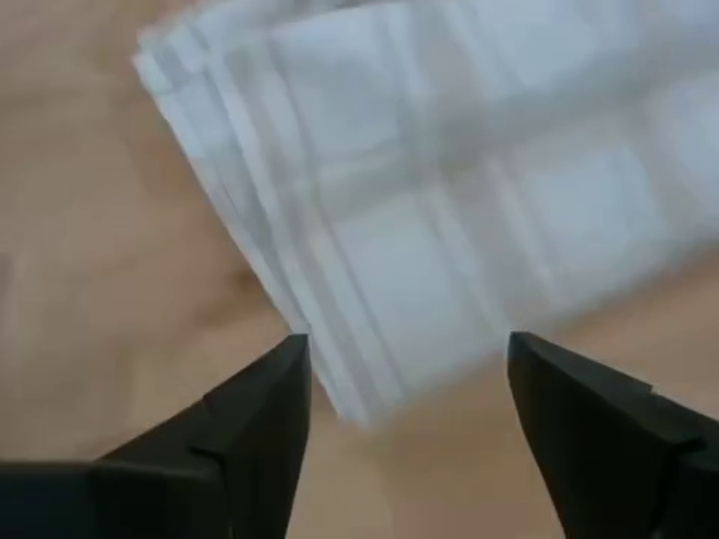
From this vantage point, how far off is the spot at pixel (698, 340)? Report lengths in meters. Return JSON. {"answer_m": 0.246}
does the camera sit more than 0.3 meters from the spot at pixel (304, 171)
Return JSON. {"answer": false}
Which is closer: the spot at pixel (569, 262), the spot at pixel (0, 129)? Return JSON. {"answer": "spot at pixel (0, 129)"}
How far is the spot at pixel (241, 93) from where the picture was taken? Report lengths in meters. Return JSON. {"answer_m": 0.189}
Depth to the spot at pixel (250, 35), please. Report lengths in meters. Return JSON. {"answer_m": 0.184}
depth of the spot at pixel (520, 74)
Report lengths in meters. Return JSON. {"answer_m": 0.198}
Please compute the straight-line distance between the spot at pixel (304, 171) and the spot at pixel (520, 74). Report lengths in meters. Return JSON. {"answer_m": 0.097}
